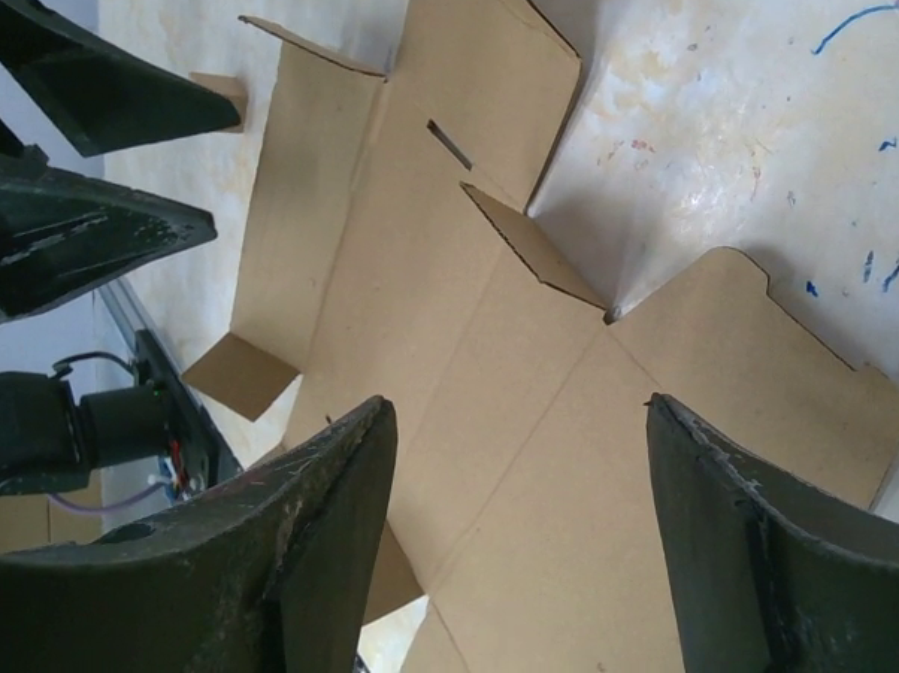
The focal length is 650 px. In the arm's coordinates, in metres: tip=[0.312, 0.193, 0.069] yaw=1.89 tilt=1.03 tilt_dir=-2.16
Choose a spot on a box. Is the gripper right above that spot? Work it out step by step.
Box: at (412, 299)
Spot straight below the gripper: (659, 374)
Offset right in the picture ≈ -0.125 m
Offset up in the picture ≈ 0.014 m
Picture right, in the arm's axes = (cos(yaw), sin(yaw)) = (cos(1.89), sin(1.89)) = (-0.314, 0.949)
Picture up, in the arm's axes = (-sin(yaw), cos(yaw)) = (-0.949, -0.314)
Move = offset right × picture right + offset up × picture up = -0.125 × (-0.314, 0.949) + 0.014 × (-0.949, -0.314) = (0.026, -0.123) m
New position = tip + move = (0.312, 0.193) + (0.026, -0.123) = (0.338, 0.070) m
Distance to move = √(0.026² + (-0.123)²) = 0.126 m
Lined up (within 0.02 m)? 0.126 ≥ 0.02, so no
